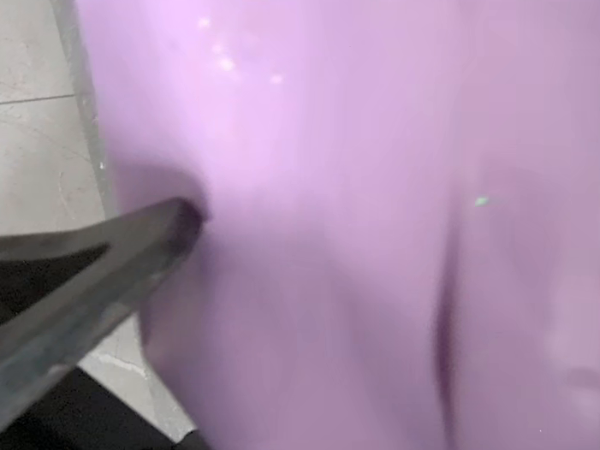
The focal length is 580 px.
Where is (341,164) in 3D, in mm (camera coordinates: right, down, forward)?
(4, -4, 47)

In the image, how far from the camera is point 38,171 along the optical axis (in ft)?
1.889

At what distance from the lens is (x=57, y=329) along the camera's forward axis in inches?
3.55

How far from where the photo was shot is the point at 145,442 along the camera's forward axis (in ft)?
0.524

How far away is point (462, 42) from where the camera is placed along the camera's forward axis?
35 mm

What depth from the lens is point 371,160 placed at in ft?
0.145

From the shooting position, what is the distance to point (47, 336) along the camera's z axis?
9.0 centimetres

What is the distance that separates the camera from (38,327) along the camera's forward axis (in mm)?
90

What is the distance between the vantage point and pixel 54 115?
0.583 meters

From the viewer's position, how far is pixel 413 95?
39 millimetres
